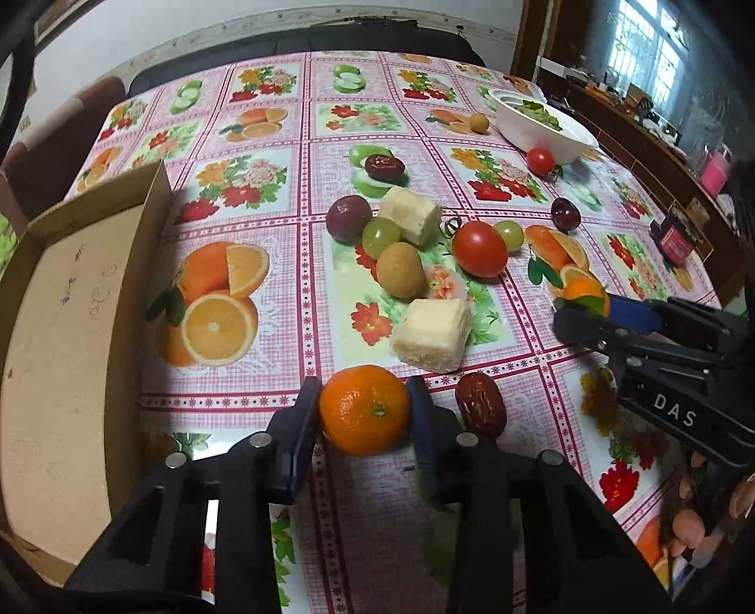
Query: If the gripper traveled in a straight line from the camera to each object, which trip would be shorter, the orange at (363,401) or the tomato at (478,248)?
Result: the orange
Query: If the tomato at (478,248) is nudged a bit to the right in the camera view, does the horizontal gap between it and the orange at (363,401) shrink?
Result: no
Query: If this picture were rotated 90 degrees clockwise, which of the orange at (363,401) or the tomato at (478,248) would be further left?
Result: the orange
